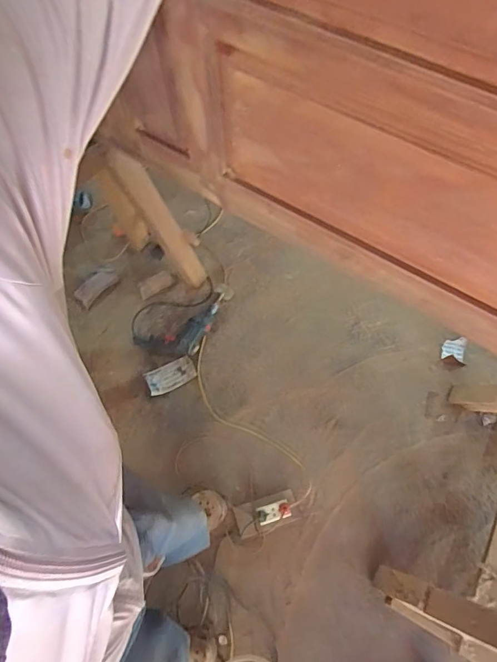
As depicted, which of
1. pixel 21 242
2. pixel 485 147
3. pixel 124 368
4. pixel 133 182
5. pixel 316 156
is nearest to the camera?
pixel 21 242

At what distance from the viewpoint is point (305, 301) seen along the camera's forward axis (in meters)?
1.684

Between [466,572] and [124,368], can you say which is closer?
[466,572]

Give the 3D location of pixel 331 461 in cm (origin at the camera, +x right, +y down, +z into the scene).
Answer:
(28.4, 45.0, 142.0)

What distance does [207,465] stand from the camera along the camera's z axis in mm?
1429

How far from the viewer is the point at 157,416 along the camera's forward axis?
1509 mm

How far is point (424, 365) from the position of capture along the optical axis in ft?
5.069

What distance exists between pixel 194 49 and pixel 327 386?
3.773 ft

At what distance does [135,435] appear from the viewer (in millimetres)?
1480

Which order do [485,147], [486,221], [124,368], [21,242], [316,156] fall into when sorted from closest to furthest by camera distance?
[21,242] → [485,147] → [486,221] → [316,156] → [124,368]

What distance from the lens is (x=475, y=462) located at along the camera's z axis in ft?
4.544

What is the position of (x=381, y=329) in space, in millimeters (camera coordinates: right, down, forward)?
(514, -5, 1602)

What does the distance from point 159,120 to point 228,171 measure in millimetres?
193

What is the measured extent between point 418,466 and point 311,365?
50.1 cm

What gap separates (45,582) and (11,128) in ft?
0.691

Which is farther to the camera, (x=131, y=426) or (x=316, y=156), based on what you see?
(x=131, y=426)

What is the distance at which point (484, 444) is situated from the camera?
1.422 meters

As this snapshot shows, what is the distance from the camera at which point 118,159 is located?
3.622 ft

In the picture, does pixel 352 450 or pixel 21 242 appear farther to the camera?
pixel 352 450

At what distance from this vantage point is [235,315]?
1.680 m

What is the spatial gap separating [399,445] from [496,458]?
0.361 meters

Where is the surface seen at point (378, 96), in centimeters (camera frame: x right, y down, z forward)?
(17.4, -31.4, 55.3)

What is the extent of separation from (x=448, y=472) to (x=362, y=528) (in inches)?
13.64
